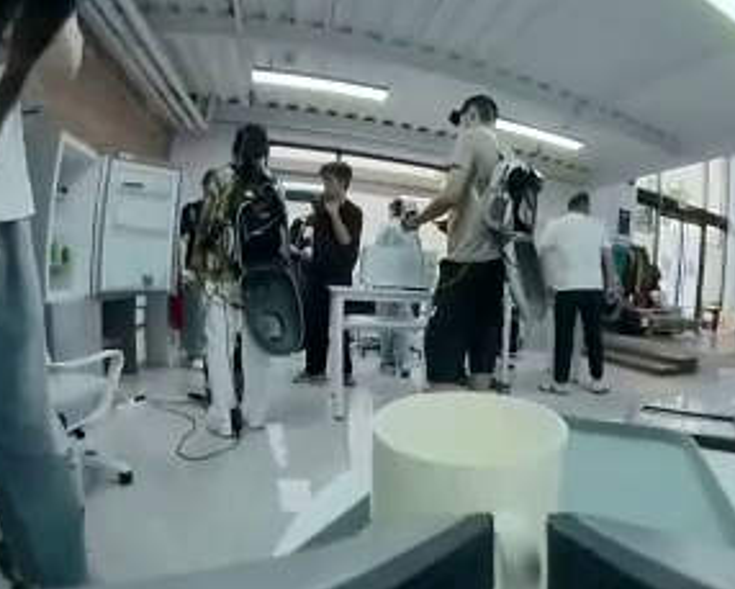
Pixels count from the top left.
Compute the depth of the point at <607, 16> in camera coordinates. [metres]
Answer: 2.141
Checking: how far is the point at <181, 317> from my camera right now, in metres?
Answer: 3.845
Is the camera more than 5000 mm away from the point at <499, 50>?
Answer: No.
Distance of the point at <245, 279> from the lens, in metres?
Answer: 2.038
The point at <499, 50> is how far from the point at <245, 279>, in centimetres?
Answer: 276.5
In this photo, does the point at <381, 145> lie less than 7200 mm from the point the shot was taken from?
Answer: Yes.
